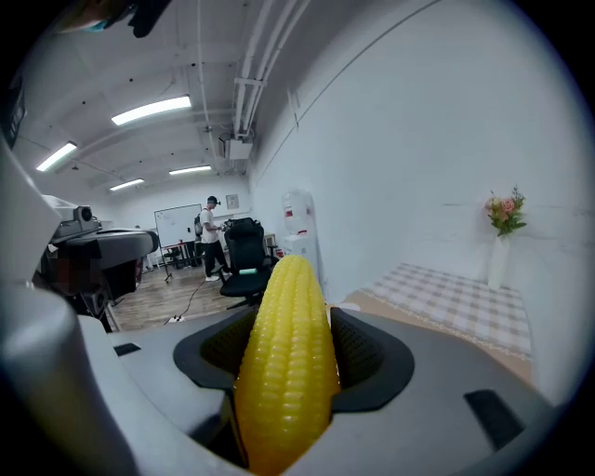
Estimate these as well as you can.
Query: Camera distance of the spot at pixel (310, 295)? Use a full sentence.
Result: The camera is separated from the spot at pixel (310, 295) by 0.10 meters.
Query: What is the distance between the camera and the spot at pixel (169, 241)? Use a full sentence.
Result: The spot at pixel (169, 241) lies at roughly 2.75 meters from the camera.
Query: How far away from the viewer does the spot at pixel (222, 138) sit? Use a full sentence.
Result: The distance between the camera and the spot at pixel (222, 138) comes out to 2.36 meters.
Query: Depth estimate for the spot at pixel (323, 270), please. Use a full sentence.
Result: The distance from the camera to the spot at pixel (323, 270) is 1.49 meters.
